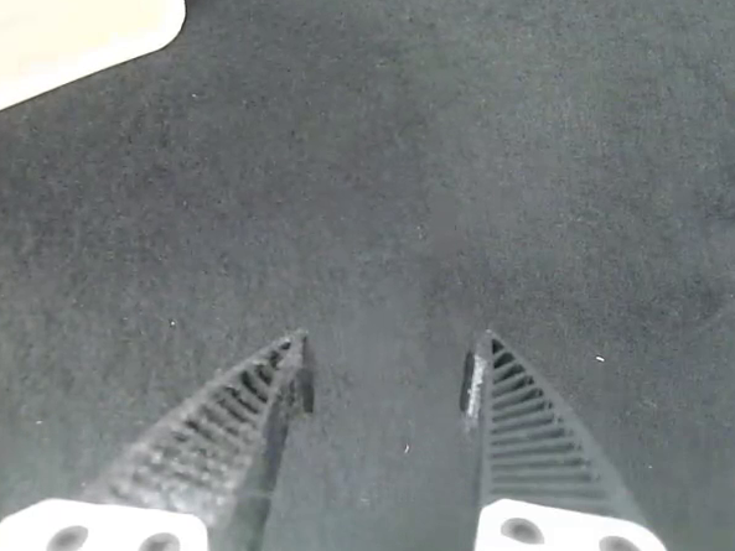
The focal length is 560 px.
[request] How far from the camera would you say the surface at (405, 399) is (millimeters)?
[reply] 200 mm
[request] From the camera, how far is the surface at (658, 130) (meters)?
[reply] 0.214 m
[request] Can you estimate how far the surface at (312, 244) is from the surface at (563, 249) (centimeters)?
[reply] 9.2 cm
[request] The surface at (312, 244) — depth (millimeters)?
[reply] 205 mm
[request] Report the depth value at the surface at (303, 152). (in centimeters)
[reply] 20.9 cm
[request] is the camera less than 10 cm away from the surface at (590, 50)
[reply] nope
